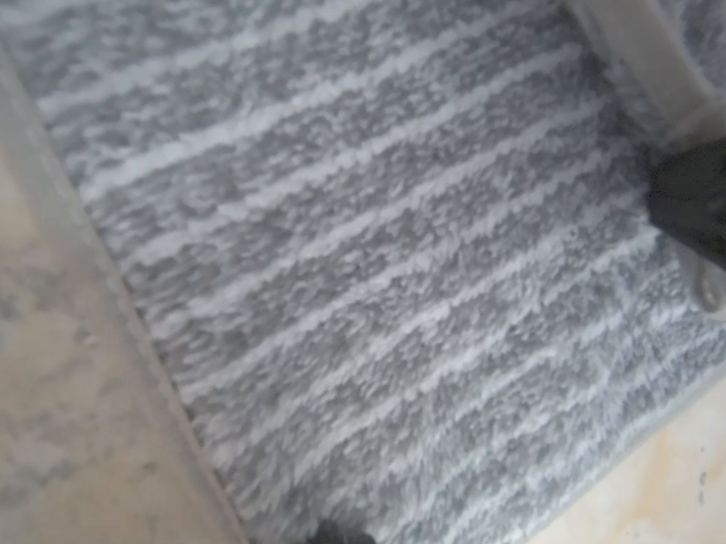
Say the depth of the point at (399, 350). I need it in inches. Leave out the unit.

3.5

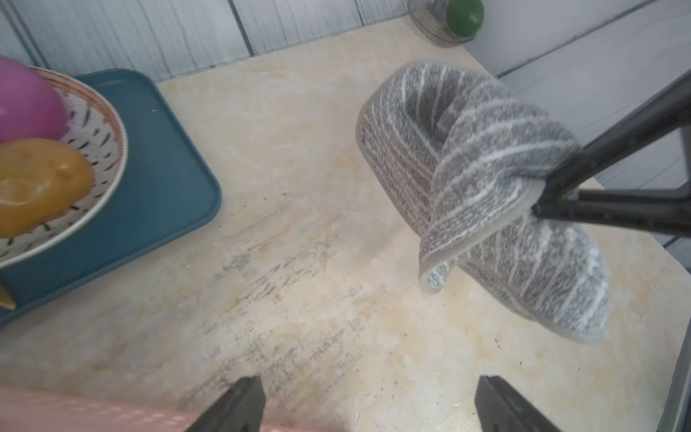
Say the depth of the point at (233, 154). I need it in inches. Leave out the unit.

12.8

